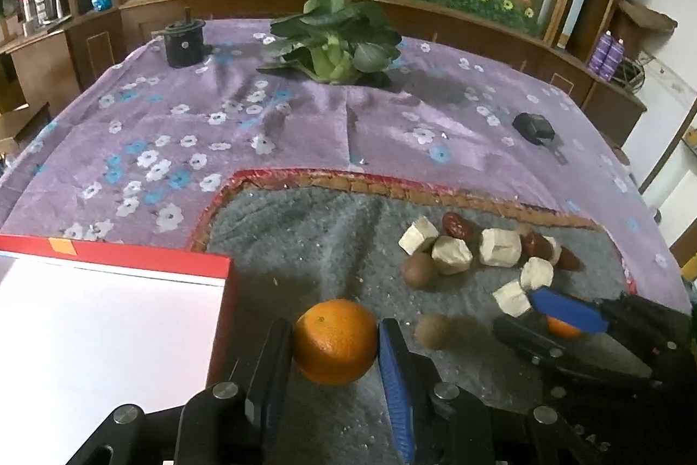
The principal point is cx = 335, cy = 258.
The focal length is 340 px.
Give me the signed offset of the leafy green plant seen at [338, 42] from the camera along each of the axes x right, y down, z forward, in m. [0.006, -0.238, 0.334]
